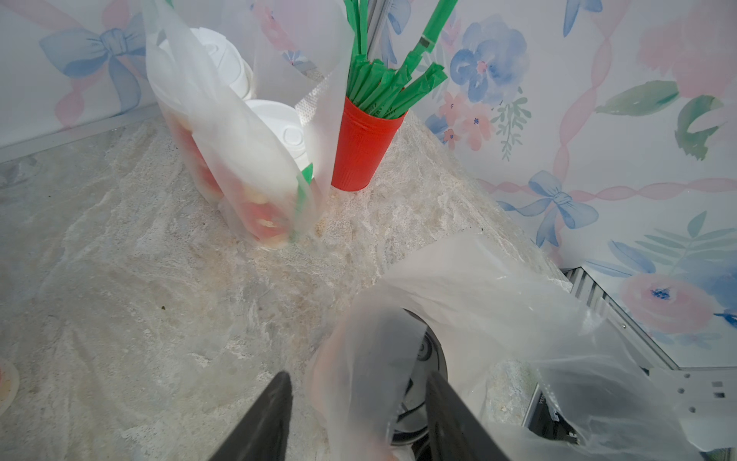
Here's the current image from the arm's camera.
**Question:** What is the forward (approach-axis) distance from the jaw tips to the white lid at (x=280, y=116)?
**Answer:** 18.9 cm

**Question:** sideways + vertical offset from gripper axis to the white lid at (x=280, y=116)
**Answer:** 7.4 cm to the left and 7.2 cm up

